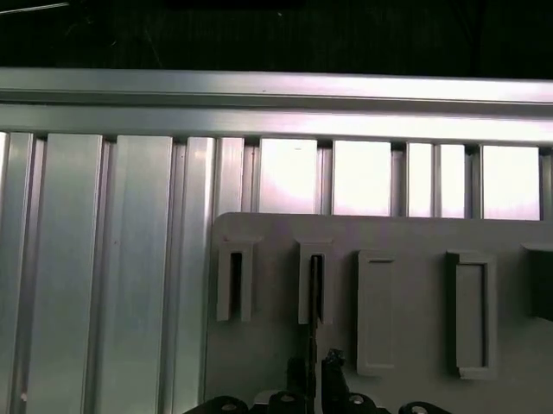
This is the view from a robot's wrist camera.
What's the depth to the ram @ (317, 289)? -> 15.7 cm
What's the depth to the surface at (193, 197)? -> 18.0 cm
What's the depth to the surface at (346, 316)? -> 17.1 cm
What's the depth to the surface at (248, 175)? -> 18.2 cm
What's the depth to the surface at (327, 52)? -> 96.8 cm
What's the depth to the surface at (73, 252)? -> 17.9 cm
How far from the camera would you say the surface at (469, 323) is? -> 16.3 cm
